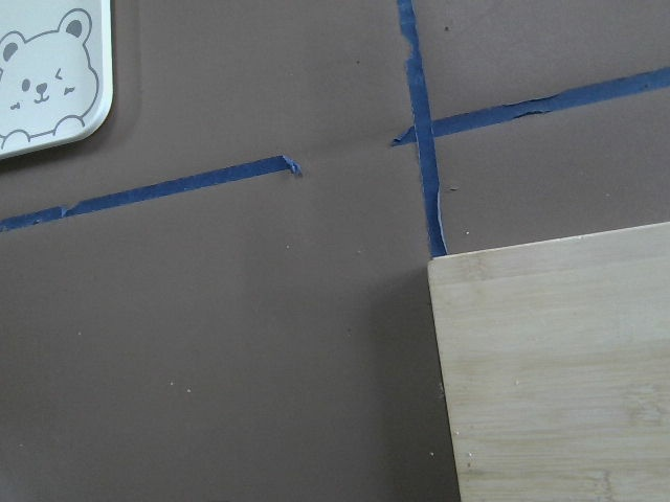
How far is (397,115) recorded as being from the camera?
0.954 ft

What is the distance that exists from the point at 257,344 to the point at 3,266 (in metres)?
0.23

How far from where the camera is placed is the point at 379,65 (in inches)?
11.71

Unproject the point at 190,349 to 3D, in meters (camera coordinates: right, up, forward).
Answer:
(-0.097, -0.067, 0.322)

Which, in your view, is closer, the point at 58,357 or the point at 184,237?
the point at 184,237

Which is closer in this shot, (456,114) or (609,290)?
(609,290)

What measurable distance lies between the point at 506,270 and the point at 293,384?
14.3cm

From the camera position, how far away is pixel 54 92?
377 millimetres

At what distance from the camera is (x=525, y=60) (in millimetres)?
271

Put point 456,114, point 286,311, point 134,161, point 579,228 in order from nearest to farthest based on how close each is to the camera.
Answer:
point 579,228 → point 456,114 → point 286,311 → point 134,161

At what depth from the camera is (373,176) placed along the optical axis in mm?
292

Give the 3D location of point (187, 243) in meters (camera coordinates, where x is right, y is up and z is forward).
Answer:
(-0.101, 0.004, 0.330)

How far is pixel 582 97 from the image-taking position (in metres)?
0.26

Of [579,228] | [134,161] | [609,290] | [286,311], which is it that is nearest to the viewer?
[609,290]

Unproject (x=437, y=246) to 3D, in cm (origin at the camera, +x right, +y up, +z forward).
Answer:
(5.7, 0.2, 27.6)

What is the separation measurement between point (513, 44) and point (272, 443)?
0.28 meters

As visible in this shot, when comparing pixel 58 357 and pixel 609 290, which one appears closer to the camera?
pixel 609 290

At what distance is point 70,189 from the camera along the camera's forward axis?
0.37 meters

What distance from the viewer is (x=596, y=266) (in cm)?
23.6

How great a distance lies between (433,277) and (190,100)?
0.21m

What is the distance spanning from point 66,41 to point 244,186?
0.20 meters

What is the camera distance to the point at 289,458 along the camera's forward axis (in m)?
0.29

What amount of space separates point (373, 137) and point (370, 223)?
5.3 cm
